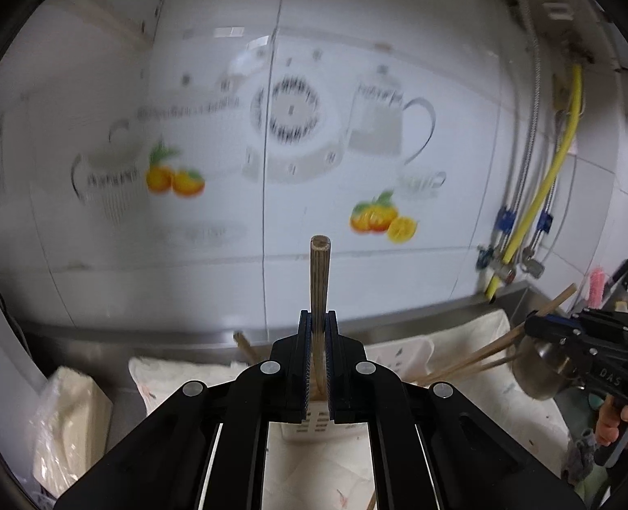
camera to the spot at (x=465, y=124) distance pls
[centimetres] A rough figure will do. Digits only. Answer: 26
What's the distance from my viewpoint to the spot at (x=161, y=388) in centimetres? A rough figure will do. Digits only. Answer: 28
How far back from the lens is the spot at (x=314, y=456) in centimetres? A rough figure will do. Digits only. Answer: 26
